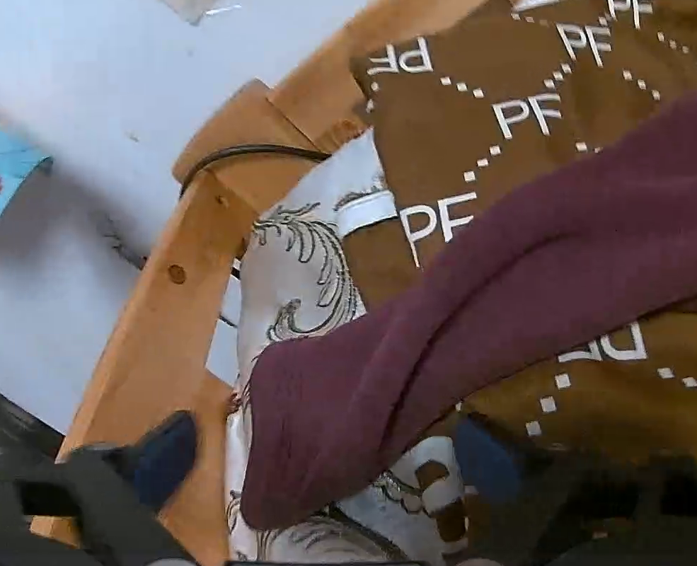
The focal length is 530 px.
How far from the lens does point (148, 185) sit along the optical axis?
0.556m

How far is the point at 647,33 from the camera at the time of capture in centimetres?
25.8

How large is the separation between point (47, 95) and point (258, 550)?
51.8cm

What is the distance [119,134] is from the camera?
0.515 m

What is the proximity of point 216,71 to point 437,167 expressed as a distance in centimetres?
34.0

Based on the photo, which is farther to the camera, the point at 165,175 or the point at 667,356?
the point at 165,175

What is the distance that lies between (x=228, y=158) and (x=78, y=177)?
0.804 ft

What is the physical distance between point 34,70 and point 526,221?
534 mm

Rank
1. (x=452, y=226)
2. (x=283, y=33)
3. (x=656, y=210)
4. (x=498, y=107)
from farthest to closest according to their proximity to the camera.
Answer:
(x=283, y=33) > (x=498, y=107) > (x=452, y=226) > (x=656, y=210)

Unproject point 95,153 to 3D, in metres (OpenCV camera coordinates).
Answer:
(-0.283, -0.147, 0.529)

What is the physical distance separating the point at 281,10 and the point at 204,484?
0.402 meters

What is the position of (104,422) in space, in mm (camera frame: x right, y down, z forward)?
(-113, 64, 218)

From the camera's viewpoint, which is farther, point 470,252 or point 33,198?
point 33,198

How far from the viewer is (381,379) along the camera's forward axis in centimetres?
16.4

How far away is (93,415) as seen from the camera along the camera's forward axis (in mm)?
214

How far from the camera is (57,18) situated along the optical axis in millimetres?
426

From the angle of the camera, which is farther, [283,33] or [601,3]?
[283,33]

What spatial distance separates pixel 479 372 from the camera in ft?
0.537

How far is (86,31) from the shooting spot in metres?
0.438

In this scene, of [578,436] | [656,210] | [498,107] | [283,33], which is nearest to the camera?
[578,436]

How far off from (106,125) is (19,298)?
13.44 inches

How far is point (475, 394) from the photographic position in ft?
0.539

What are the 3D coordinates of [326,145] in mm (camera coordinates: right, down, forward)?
(-18, -119, 443)
